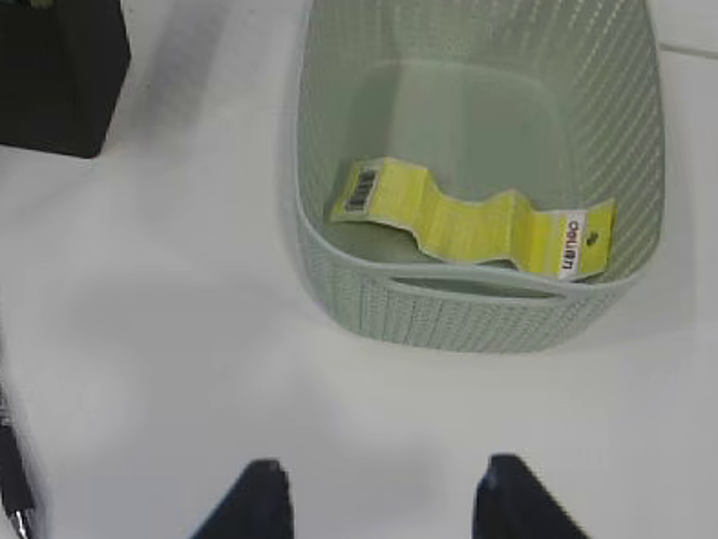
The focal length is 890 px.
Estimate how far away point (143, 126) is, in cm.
47.0
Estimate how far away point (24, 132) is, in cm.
44.3
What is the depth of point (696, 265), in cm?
45.5
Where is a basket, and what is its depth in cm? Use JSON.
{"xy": [474, 128], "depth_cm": 48.5}
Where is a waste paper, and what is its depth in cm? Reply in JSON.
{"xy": [474, 221], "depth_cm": 44.8}
